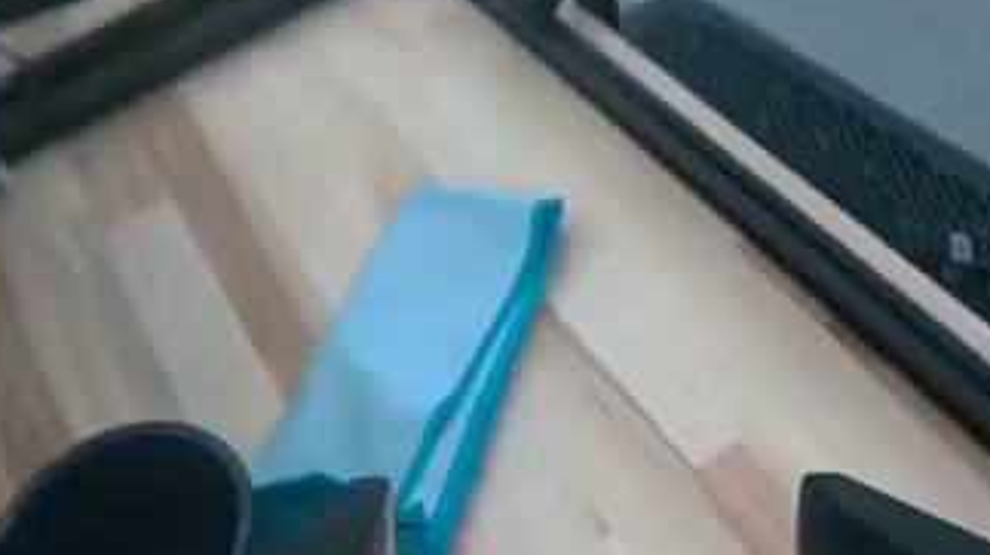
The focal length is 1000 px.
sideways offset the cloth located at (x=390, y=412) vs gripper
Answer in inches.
The left/right displacement of the cloth located at (x=390, y=412) relative to the tool tip is 2.3 in left.
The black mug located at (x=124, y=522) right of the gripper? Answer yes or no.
No
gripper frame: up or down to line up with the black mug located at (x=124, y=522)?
In the end effector's frame, the vertical direction toward the black mug located at (x=124, y=522) is down.
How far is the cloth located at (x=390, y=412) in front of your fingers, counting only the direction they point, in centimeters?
Looking down the gripper's axis, the fingertips are behind the cloth located at (x=390, y=412) by 30.6 cm.
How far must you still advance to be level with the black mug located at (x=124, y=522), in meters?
Along the gripper's pointing direction, the black mug located at (x=124, y=522) lies ahead of the fingertips by 0.237 m.
